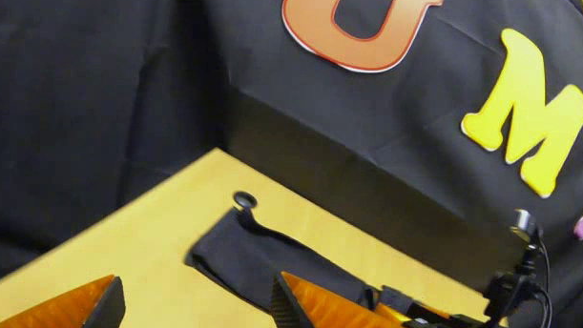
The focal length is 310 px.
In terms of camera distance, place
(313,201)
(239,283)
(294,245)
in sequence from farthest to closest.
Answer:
(313,201) → (294,245) → (239,283)

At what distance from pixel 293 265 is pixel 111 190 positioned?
0.595 meters

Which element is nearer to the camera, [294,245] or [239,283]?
[239,283]

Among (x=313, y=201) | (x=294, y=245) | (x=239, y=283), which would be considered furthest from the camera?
(x=313, y=201)

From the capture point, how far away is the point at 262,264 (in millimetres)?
509

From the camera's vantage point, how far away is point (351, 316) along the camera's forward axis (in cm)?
11.0

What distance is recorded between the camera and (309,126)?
0.649 metres

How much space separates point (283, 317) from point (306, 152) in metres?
0.567

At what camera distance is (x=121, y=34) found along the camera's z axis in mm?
535

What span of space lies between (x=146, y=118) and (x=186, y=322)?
22.69 inches

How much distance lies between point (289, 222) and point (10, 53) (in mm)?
722

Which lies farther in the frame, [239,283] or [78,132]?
[78,132]

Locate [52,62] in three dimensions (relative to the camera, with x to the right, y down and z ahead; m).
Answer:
(-0.471, -0.244, 0.448)

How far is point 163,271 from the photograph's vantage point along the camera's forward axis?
15.88 inches

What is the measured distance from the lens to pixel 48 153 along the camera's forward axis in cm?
56.4

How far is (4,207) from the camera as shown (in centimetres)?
53.7

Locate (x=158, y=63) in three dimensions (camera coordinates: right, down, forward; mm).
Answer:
(-302, -275, 635)

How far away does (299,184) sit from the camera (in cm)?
74.3

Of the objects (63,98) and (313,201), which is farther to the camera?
(313,201)

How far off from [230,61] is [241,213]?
0.369m

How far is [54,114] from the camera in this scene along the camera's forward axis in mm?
525

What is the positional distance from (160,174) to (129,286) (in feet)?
1.619

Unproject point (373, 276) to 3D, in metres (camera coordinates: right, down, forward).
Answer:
(0.200, 0.280, 0.636)
